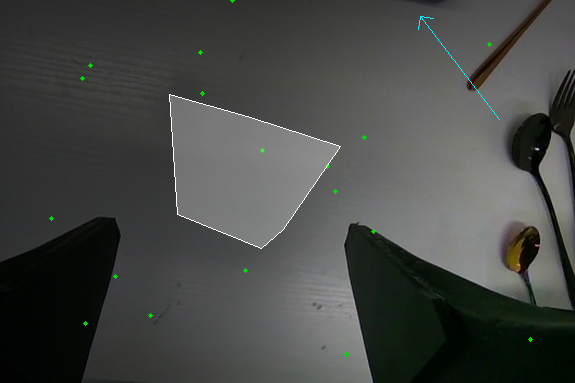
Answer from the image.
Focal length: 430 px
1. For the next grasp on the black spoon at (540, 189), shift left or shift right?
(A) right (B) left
A
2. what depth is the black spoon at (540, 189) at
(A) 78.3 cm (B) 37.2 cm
B
